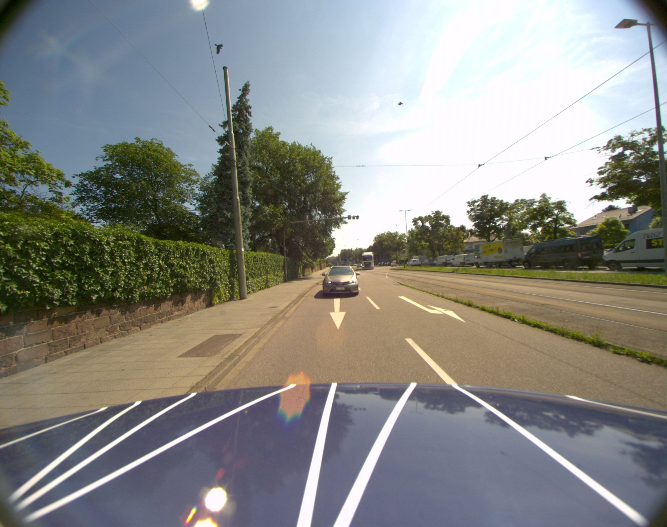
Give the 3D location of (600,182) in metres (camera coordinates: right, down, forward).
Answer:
(18.38, -5.76, 16.22)

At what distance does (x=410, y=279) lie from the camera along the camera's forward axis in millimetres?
20385

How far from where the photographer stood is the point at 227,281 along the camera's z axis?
33.2ft

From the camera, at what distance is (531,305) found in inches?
300

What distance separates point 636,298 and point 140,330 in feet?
48.1

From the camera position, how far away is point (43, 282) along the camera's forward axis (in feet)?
12.2

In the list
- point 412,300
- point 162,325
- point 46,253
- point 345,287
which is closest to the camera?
point 46,253

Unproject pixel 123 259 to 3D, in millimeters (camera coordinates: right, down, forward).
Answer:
(-4649, -141, 5149)

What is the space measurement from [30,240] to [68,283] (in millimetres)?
922

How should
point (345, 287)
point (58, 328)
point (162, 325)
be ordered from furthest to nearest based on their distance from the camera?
point (345, 287) → point (162, 325) → point (58, 328)

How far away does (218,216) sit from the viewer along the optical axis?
1499 cm

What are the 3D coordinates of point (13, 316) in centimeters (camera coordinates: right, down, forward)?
(-481, 75, 351)

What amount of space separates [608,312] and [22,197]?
2628 cm

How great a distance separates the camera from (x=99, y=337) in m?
4.78

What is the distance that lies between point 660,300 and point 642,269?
14.2m

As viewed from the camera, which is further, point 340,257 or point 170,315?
point 340,257

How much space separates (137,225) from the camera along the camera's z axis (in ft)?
53.4

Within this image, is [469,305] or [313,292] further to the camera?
[313,292]

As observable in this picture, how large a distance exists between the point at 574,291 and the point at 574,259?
13.2 m

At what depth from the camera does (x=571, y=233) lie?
48448 mm

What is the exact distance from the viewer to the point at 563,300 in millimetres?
7953

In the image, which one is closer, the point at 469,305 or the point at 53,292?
the point at 53,292

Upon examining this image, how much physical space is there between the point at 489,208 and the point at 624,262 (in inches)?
732
